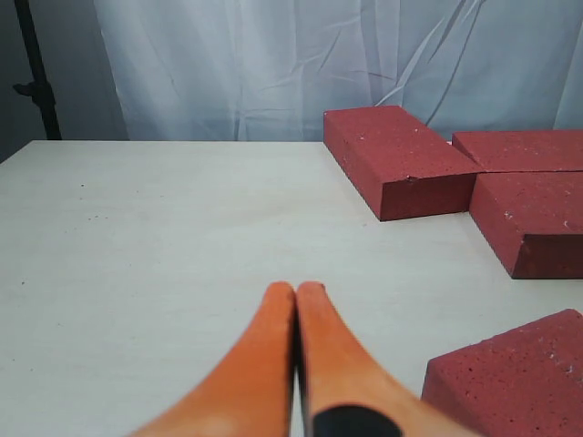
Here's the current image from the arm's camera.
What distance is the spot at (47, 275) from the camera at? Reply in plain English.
By my estimate, the spot at (47, 275) is 422 millimeters from the camera.
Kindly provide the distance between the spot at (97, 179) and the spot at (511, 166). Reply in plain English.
The distance of the spot at (97, 179) from the spot at (511, 166) is about 507 millimeters.
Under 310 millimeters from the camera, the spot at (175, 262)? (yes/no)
No
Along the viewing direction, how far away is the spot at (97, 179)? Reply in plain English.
The spot at (97, 179) lies at roughly 590 millimeters from the camera.
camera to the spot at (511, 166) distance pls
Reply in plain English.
The distance between the lens and the spot at (511, 166) is 507 millimeters.
